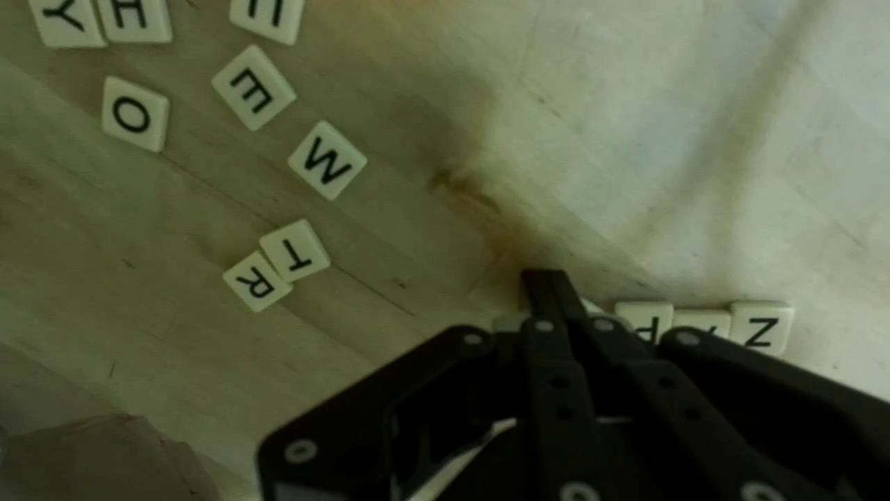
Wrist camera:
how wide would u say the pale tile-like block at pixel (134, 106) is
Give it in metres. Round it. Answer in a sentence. A grasp on the pale tile-like block at pixel (134, 106) requires a jaw opening of about 0.02 m.
